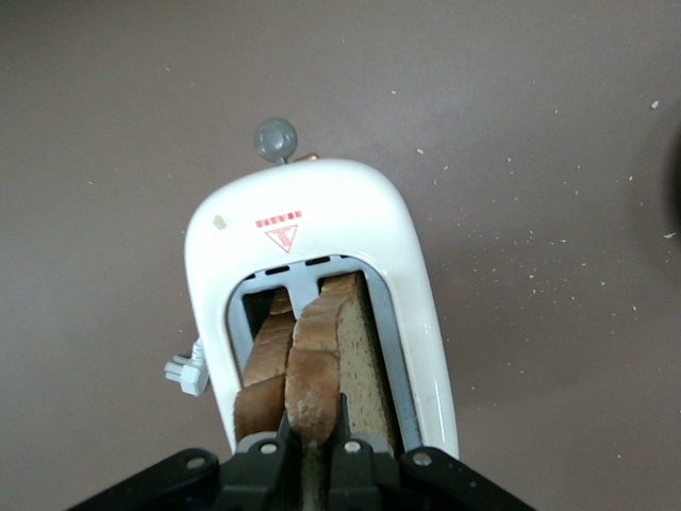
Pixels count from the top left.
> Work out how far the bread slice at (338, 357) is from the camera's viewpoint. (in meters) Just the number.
0.155
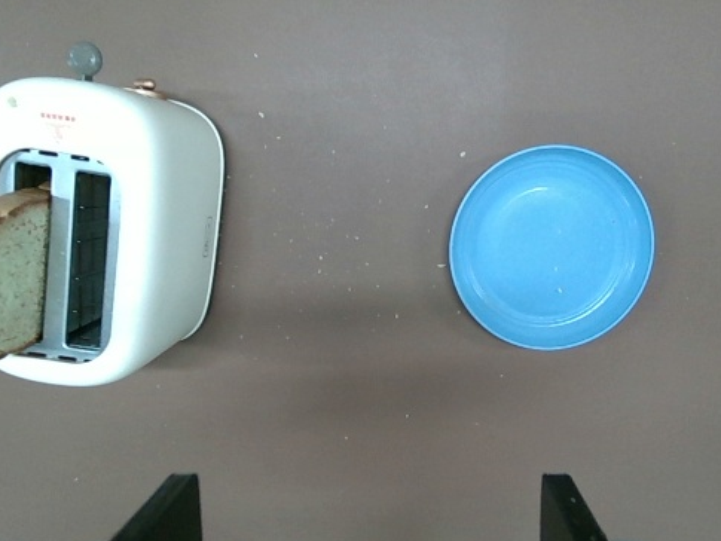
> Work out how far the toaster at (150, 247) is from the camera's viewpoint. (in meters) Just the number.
0.428
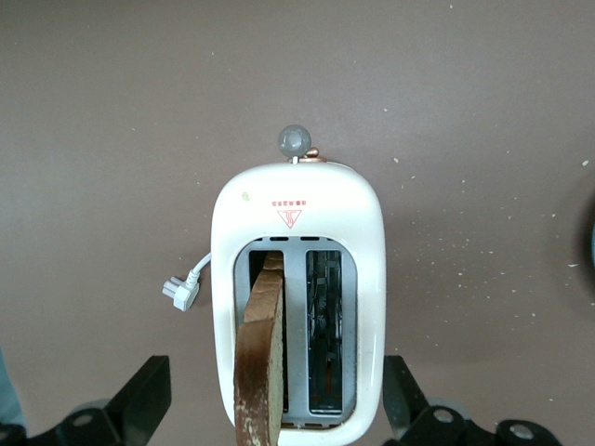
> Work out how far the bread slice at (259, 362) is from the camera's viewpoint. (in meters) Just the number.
0.194
